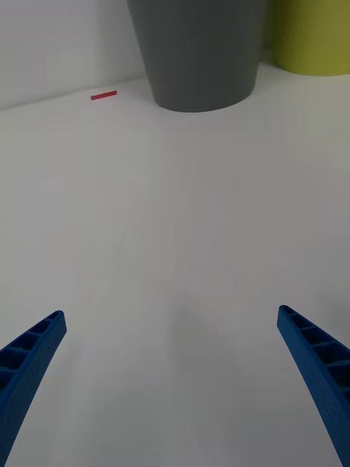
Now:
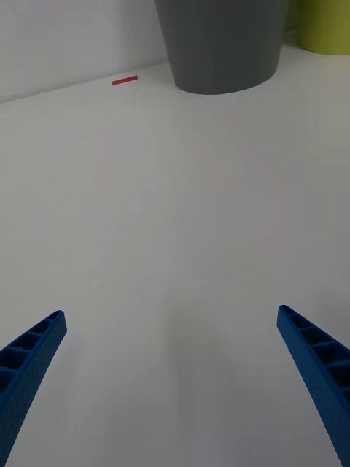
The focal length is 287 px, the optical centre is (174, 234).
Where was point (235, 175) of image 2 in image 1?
[214, 197]
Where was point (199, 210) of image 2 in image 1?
[177, 235]
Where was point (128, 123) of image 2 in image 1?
[106, 140]
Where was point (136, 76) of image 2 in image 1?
[115, 92]
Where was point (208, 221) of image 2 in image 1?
[186, 247]
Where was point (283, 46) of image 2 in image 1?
[260, 64]
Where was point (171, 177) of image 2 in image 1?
[149, 199]
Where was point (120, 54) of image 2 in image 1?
[98, 68]
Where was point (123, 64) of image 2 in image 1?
[102, 78]
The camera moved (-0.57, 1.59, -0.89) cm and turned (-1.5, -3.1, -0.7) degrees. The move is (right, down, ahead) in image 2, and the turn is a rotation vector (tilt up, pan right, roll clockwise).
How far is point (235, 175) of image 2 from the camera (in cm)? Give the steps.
Match in image 1: (214, 197)
Lens distortion: small
Without the rotation = (214, 197) rotated by (1.5, 3.1, 0.7) degrees = (231, 190)
Shift in y = 190 − 175 = 15 px
Pixels from centre = 190 − 234 = -44 px
Depth = (focal length × move down − pixels from centre × move ahead) / shift = (287 × 1.59 − (-44) × (-0.89)) / 15 = (456.33 − 39.16) / 15 = 417.17 / 15 = 27.8 cm
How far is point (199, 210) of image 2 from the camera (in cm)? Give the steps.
Match in image 1: (177, 235)
Lens distortion: small
Without the rotation = (177, 235) rotated by (1.5, 3.1, 0.7) degrees = (193, 228)
Shift in y = 228 − 210 = 18 px
Pixels from centre = 228 − 234 = -6 px
Depth = (focal length × move down − pixels from centre × move ahead) / shift = (287 × 1.59 − (-6) × (-0.89)) / 18 = (456.33 − 5.34) / 18 = 450.99 / 18 = 25.1 cm
